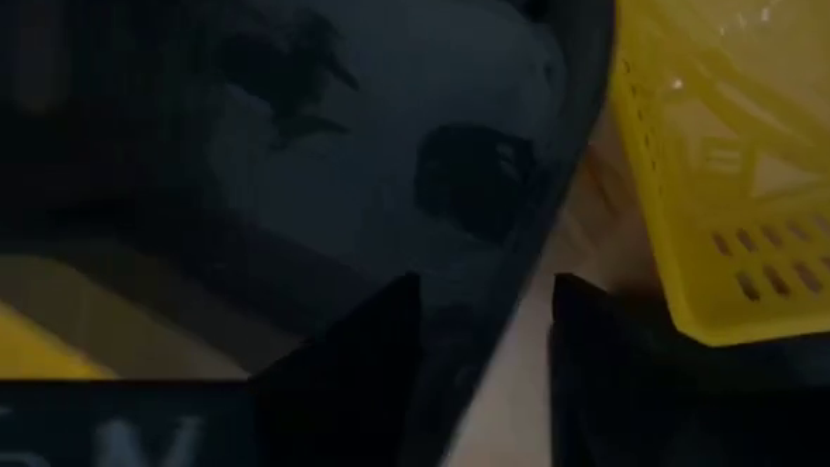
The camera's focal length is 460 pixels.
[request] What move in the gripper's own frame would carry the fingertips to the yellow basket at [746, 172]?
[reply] 4.0 inches right, 0.5 inches up and 2.9 inches forward to reach the yellow basket at [746, 172].
